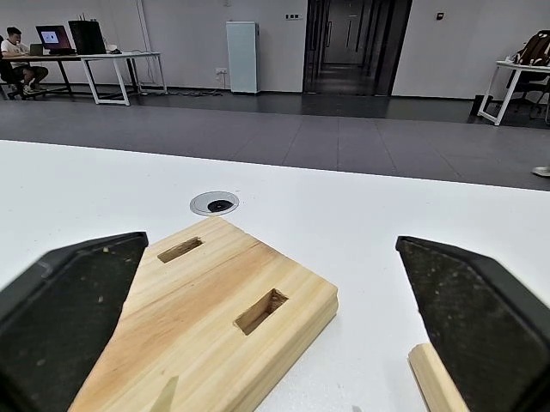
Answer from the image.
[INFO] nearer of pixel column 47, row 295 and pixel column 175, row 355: pixel column 47, row 295
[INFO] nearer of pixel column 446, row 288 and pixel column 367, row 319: pixel column 446, row 288
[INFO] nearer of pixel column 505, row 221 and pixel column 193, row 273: pixel column 193, row 273
